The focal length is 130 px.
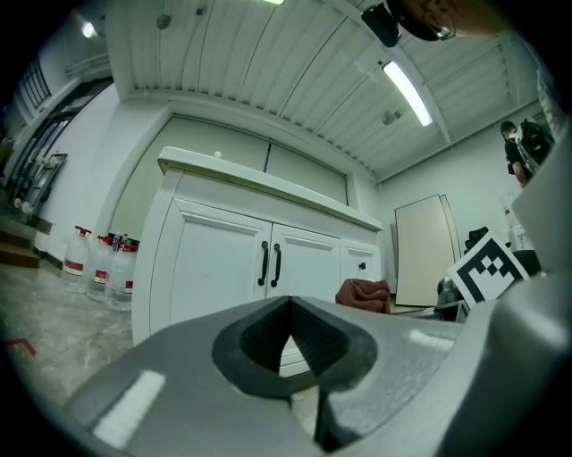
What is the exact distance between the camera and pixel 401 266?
1.748 metres

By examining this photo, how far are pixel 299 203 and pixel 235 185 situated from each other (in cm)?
22.5

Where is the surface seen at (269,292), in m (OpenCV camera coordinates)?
(-0.048, 0.178, 0.356)

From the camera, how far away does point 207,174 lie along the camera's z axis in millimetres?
344

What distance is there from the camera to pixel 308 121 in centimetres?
191.4

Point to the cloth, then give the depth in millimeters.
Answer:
[363,292], 136 millimeters

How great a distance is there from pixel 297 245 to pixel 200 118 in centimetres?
261.6

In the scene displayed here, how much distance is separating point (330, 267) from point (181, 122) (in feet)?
9.051

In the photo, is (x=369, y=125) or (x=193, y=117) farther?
(x=369, y=125)

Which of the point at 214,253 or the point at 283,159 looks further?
the point at 283,159

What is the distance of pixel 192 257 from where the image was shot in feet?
0.961

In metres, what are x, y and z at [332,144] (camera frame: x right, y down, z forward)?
(0.895, -1.646, 2.266)

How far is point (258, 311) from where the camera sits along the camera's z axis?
8.1 centimetres

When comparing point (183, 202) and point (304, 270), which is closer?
point (183, 202)

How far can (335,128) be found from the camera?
1.936 m

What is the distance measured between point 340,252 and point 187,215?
535 millimetres

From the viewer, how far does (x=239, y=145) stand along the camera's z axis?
1.789 metres

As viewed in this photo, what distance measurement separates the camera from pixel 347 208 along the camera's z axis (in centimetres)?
55.6

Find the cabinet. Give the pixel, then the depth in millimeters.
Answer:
(210, 267), 308 millimeters
